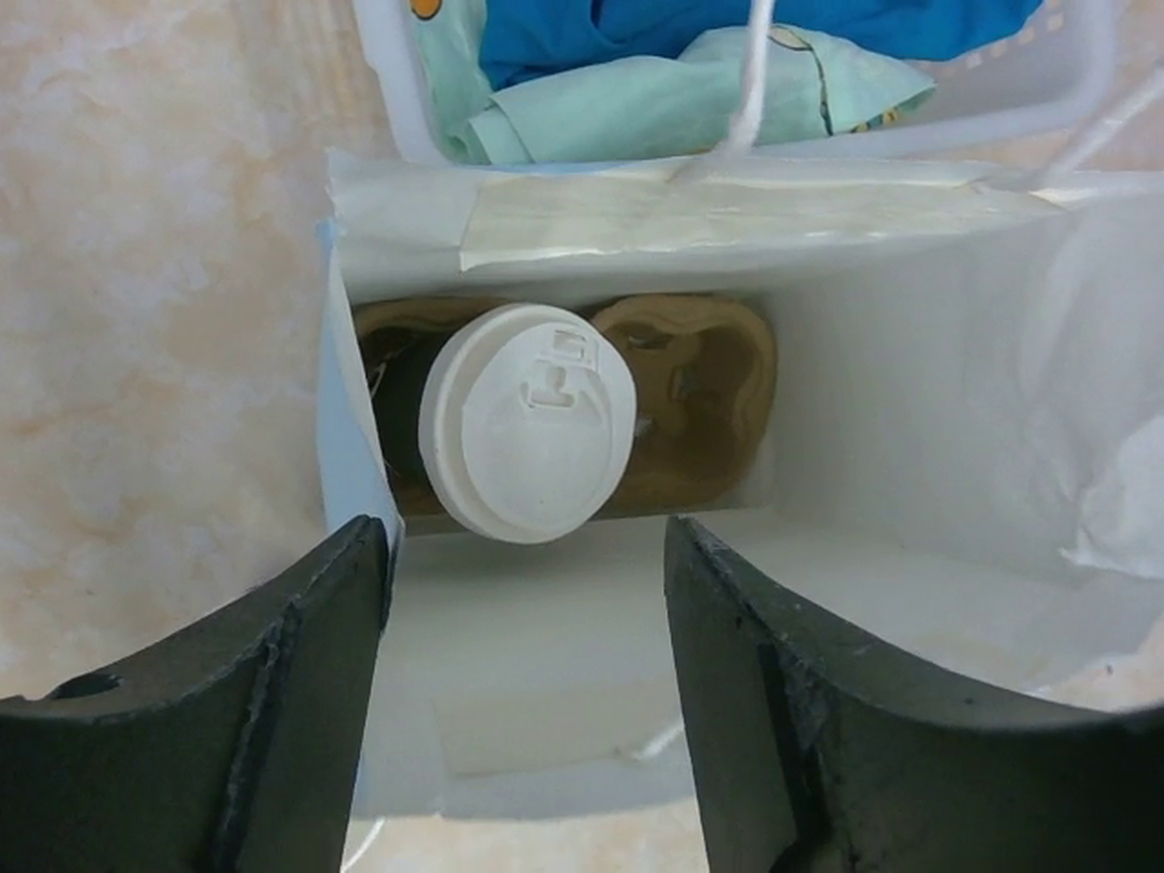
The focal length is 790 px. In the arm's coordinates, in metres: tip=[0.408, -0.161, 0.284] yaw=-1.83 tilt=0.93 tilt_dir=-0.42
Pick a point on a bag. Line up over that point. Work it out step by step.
Bag: pixel (990, 495)
Where the gripper would land: (454, 510)
Gap right in the image ≈ 0.166 m
Gap up in the image ≈ 0.006 m
Image right, in the arm's axes = (cos(yaw), sin(yaw)) = (cos(-1.83), sin(-1.83)) = (-0.256, -0.967)
Image up, in the arm's axes = (-sin(yaw), cos(yaw)) = (0.967, -0.256)
Move = gap right · image right + gap up · image up = 0.166 · (-0.256, -0.967) + 0.006 · (0.967, -0.256) = (-0.037, -0.162) m
New position = tip + move = (0.408, -0.161) + (-0.037, -0.162) = (0.371, -0.323) m
Length of the move = √((-0.037)² + (-0.162)²) = 0.166 m
Lined up to begin with (within 0.02 m)? 0.166 ≥ 0.02, so no
